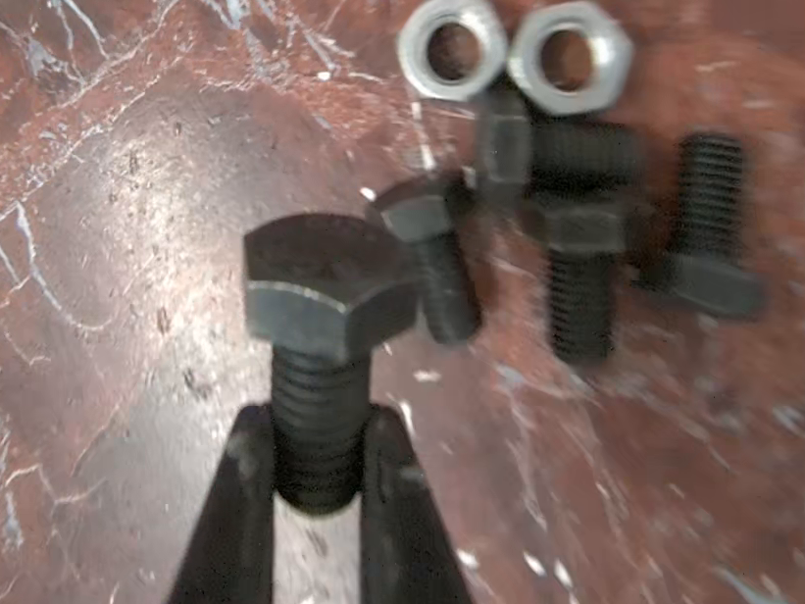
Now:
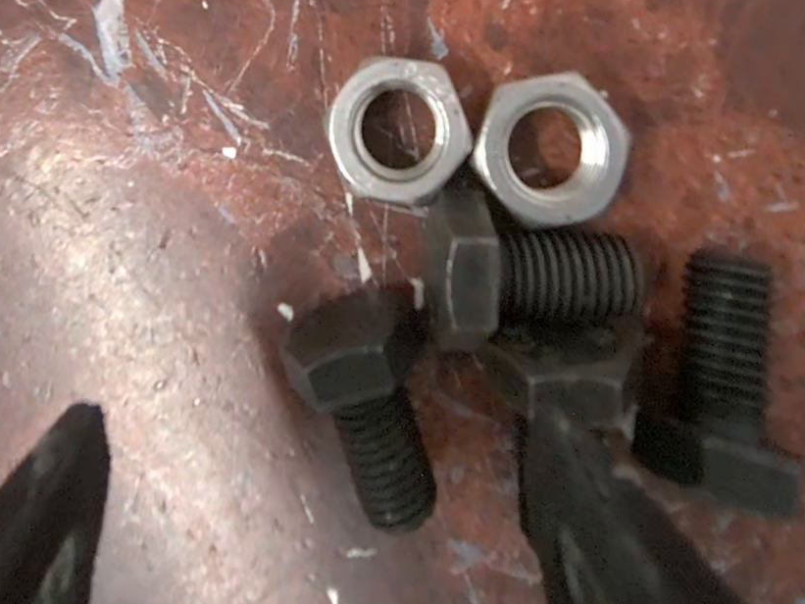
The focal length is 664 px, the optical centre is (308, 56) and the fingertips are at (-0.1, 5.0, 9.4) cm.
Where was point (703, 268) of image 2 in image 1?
[690, 143]
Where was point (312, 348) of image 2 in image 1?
[388, 202]
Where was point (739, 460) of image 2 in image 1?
[711, 273]
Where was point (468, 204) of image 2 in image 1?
[504, 98]
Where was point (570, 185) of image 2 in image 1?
[584, 87]
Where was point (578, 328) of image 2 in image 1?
[591, 190]
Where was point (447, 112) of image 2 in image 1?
[488, 33]
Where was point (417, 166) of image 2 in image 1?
[466, 76]
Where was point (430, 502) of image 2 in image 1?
[479, 328]
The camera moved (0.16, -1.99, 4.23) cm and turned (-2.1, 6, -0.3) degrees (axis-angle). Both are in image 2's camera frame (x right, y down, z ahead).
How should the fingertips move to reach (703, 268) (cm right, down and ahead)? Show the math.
In image 1: (690, 143)
Lens distortion: small
Corrected for the turn = (690, 143) rotated by (2.1, -6, 0.3) degrees = (601, 116)
Shift in y = 116 − 268 = -152 px
Pixels from centre = 116 − 56 = 60 px
Depth = (focal length × move down − pixels from centre × move ahead) ÷ shift = (664 × (-1.99) − 60 × 4.23) ÷ (-152) = (-1321.36 − 253.8) ÷ (-152) = -1575.16 ÷ (-152) = 10.4 cm
Right of the camera ≈ 6.3 cm
Down from the camera ≈ 3.1 cm
From the fingertips = (right, down, depth) − fingertips = (6.3, 3.1, 10.4) − (-0.1, 5.0, 9.4) = (6.4, -1.9, 1.0) cm
Between the fingers? no
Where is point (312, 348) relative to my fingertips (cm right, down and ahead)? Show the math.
In image 1: (388, 202)
Lens distortion: small
Corrected for the turn = (388, 202) rotated by (2.1, -6, 0.3) degrees = (317, 176)
Shift in y = 176 − 348 = -172 px
Pixels from centre = 176 − 56 = 120 px
Depth = (focal length × move down − pixels from centre × move ahead) ÷ shift = (664 × (-1.99) − 120 × 4.23) ÷ (-172) = (-1321.36 − 507.6) ÷ (-172) = -1828.96 ÷ (-172) = 10.6 cm
Right of the camera ≈ 0.1 cm
Down from the camera ≈ 4.4 cm
From the fingertips = (right, down, depth) − fingertips = (0.1, 4.4, 10.6) − (-0.1, 5.0, 9.4) = (0.2, -0.6, 1.2) cm
Between the fingers? maybe
